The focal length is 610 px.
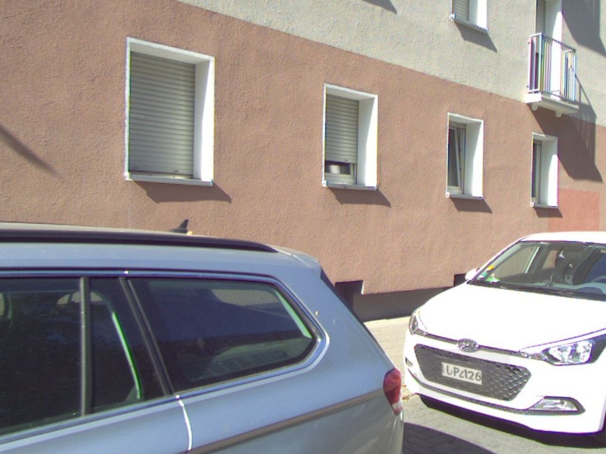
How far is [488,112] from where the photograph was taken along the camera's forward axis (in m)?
10.8

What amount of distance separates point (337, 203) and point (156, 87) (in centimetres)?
286

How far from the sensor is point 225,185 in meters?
7.10

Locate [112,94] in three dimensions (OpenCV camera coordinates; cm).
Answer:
(-194, -129, 615)

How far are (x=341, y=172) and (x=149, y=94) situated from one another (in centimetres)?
320

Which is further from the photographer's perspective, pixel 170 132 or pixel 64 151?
pixel 170 132

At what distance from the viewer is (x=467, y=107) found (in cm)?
1033

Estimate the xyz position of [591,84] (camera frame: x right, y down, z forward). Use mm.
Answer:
(6333, -3021, 13531)

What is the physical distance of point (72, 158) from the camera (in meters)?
5.91

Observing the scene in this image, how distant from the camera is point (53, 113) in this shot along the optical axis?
18.9 ft

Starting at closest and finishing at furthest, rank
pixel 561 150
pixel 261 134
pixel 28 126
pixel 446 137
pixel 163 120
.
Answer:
pixel 28 126
pixel 163 120
pixel 261 134
pixel 446 137
pixel 561 150

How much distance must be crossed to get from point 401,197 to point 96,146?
15.8 ft

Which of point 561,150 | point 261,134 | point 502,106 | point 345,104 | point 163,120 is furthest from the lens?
point 561,150

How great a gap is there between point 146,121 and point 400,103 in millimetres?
4070

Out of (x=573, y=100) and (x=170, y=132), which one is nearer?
(x=170, y=132)

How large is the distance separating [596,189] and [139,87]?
11027mm

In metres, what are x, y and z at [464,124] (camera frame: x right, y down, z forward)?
(2.87, -1.75, 10.90)

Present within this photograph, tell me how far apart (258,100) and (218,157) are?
2.99ft

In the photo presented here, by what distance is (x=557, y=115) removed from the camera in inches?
494

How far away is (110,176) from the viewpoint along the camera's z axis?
20.2 feet

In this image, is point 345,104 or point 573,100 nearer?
point 345,104

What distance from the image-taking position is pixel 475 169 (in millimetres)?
10888

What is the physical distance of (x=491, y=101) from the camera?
1087 centimetres
